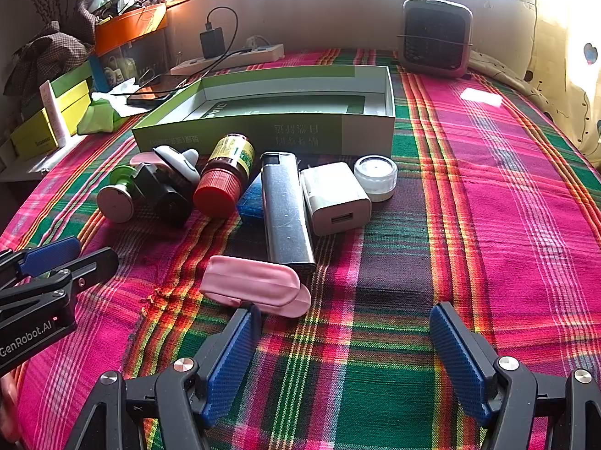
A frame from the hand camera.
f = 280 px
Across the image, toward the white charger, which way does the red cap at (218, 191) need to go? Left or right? right
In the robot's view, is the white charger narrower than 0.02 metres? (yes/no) no
